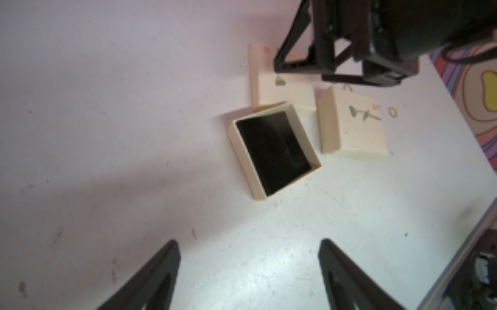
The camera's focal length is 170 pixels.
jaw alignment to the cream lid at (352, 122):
right by 14.1 cm, then up by 1.5 cm
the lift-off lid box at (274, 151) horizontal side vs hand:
right
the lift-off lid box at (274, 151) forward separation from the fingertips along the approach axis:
11.6 cm
